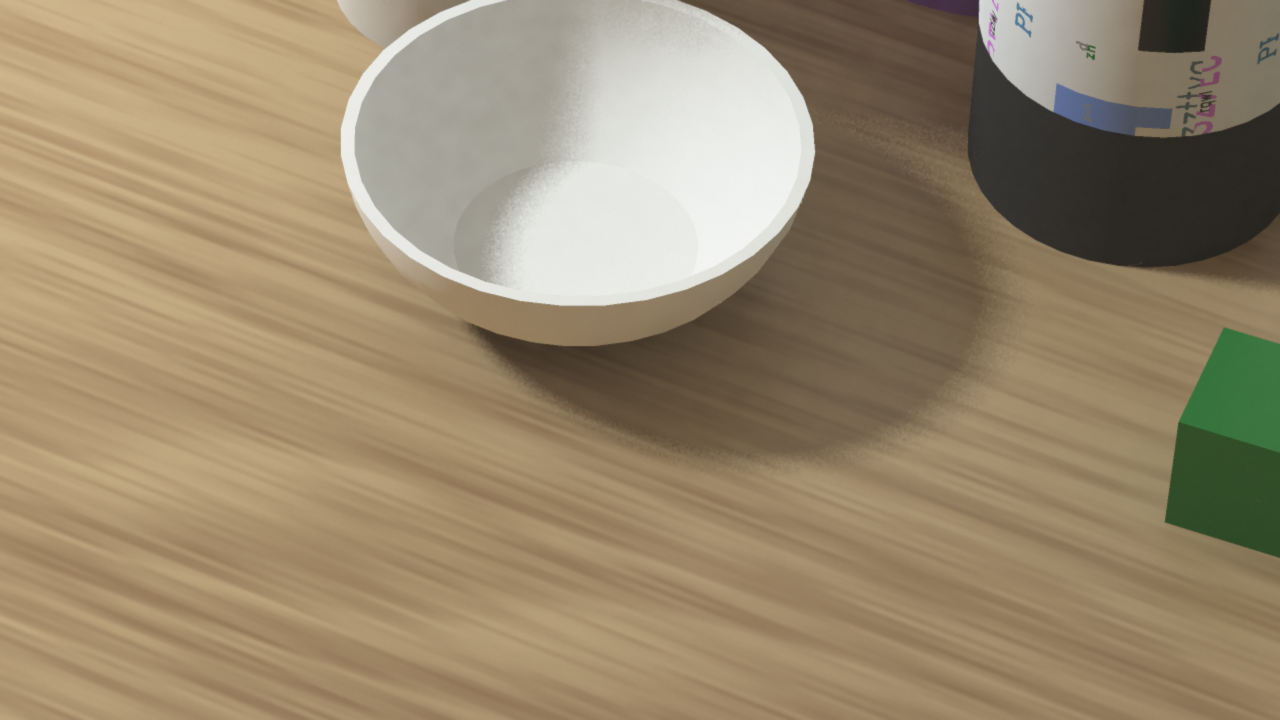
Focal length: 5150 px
(1) Distance of the bowl at x=577, y=163 from the lens? (Unit: cm) No need to be exact.
Solution: approximately 118 cm
(2) the depth at point x=1133, y=47? (Unit: cm) No need to be exact.
Solution: approximately 112 cm
(3) What's the distance from my viewpoint to point x=511, y=564? (Unit: cm) No need to be exact.
Solution: approximately 109 cm
(4) Is distance camera to point x=695, y=55 smaller than 200 cm?
Solution: yes
(5) is point x=1243, y=410 further away than 200 cm from cam
Solution: no
(6) Distance of point x=1259, y=184 from camera < 80 cm?
Solution: no
(7) How far from the camera would you say point x=623, y=616 is? (Unit: cm) No need to be exact.
Solution: approximately 108 cm
